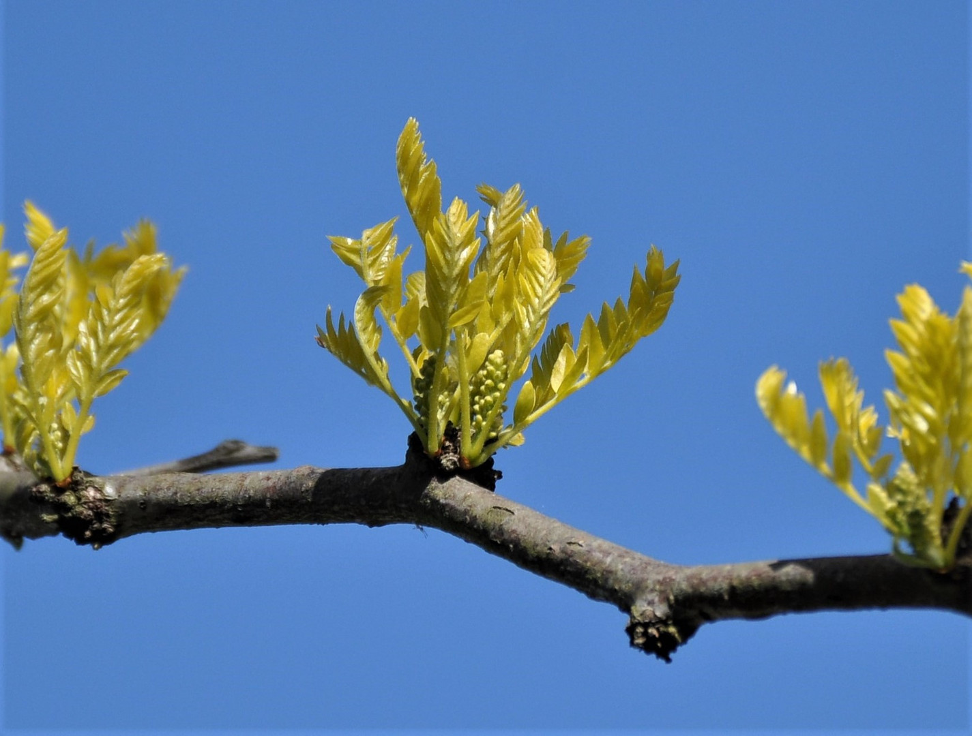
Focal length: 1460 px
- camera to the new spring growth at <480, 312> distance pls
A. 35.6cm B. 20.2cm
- B.
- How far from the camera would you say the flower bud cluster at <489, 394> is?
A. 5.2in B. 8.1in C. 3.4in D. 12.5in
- B.
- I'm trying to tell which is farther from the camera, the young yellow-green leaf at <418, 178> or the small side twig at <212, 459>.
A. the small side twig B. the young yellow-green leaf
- A.
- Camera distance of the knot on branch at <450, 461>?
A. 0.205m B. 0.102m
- A.
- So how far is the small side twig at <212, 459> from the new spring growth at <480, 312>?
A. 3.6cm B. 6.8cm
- B.
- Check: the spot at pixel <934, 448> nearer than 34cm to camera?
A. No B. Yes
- B.
